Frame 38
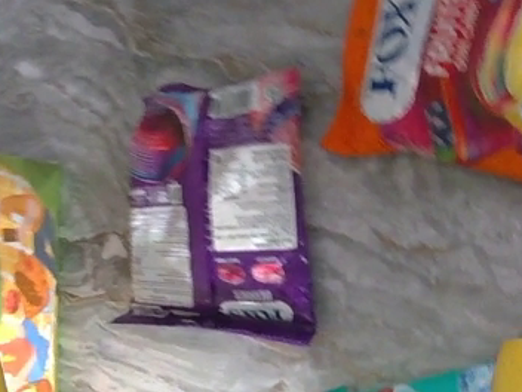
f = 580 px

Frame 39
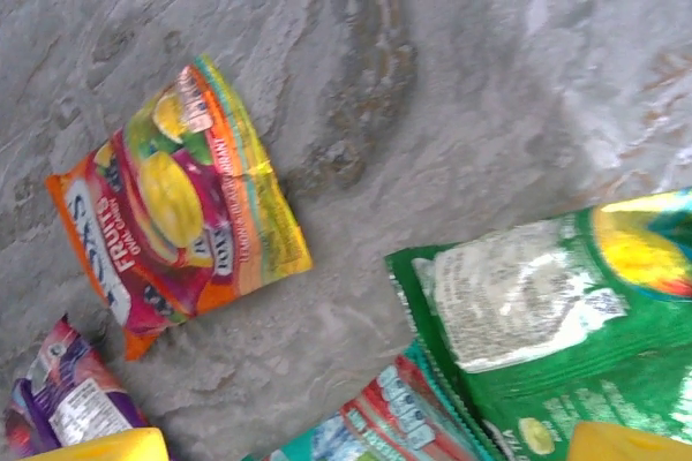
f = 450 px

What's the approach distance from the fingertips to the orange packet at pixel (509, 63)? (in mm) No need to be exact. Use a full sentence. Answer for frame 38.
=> Counting only the direction the gripper points, the orange packet at pixel (509, 63) is ahead of the jaw tips by 200 millimetres.
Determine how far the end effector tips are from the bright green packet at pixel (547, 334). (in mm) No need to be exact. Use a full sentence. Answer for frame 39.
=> The distance separating the bright green packet at pixel (547, 334) from the fingertips is 101 millimetres.
